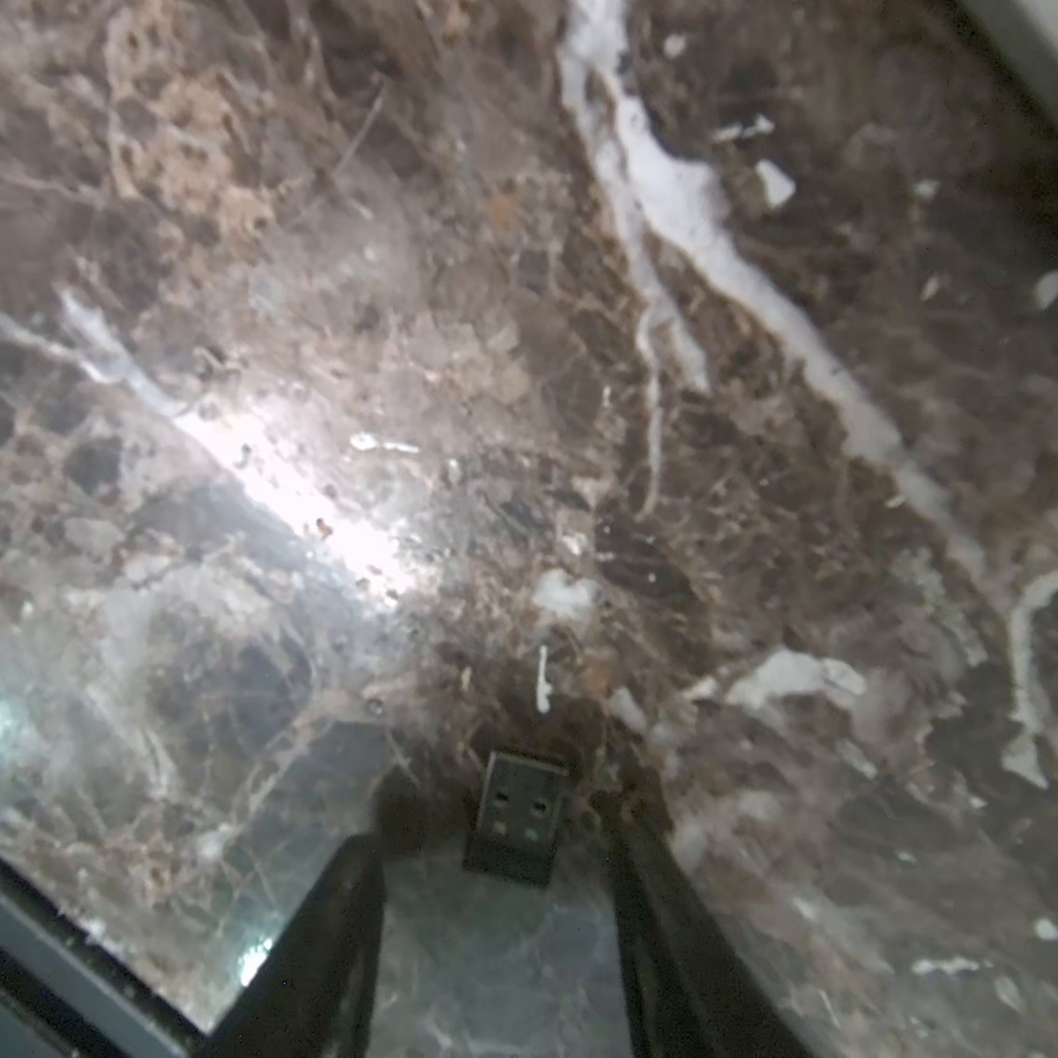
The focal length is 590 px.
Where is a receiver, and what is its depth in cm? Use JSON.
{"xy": [516, 816], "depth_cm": 9.4}
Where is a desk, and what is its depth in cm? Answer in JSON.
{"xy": [204, 367], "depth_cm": 8.8}
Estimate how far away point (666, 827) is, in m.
0.10
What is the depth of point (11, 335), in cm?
8.9
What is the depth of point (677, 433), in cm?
8.5
